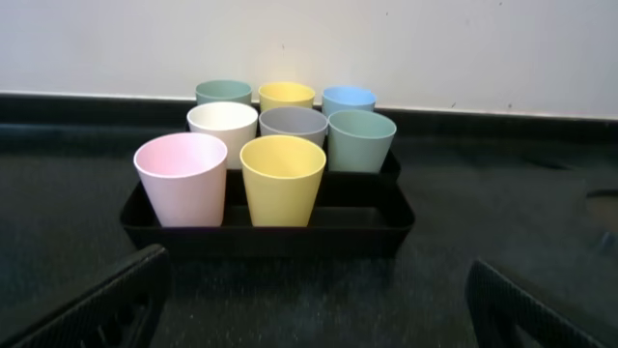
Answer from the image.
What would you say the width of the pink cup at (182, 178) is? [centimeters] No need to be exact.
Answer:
I'd say 7 cm.
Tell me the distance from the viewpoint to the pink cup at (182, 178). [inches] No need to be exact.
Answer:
That's 9 in.
